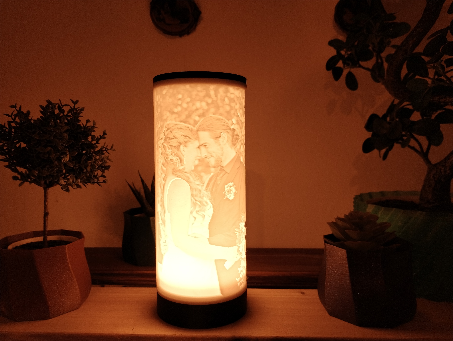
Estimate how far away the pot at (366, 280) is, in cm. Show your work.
Opposite edges: (317, 284), (413, 284)
Actual size ~ 9.3 cm
Size in pixels = 413 - 317 = 96 px
Focal length ~ 370 px
Distance = focal length * actual size / size in pixels = 370 * 9.3 / 96 = 35.8 cm
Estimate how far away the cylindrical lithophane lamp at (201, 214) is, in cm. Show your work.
Opposite edges: (200, 71), (201, 327)
Actual size ~ 24.5 cm
Size in pixels = sqrt((201 - 200)**2 + (327 - 71)**2) = 256 px
Distance = focal length * actual size / size in pixels = 370 * 24.5 / 256 = 35.4 cm
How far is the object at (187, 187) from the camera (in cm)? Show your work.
Opposite edges: (200, 70), (201, 327)
Actual size ~ 24.5 cm
Size in pixels = sqrt((201 - 200)**2 + (327 - 70)**2) = 257 px
Distance = focal length * actual size / size in pixels = 370 * 24.5 / 257 = 35.3 cm
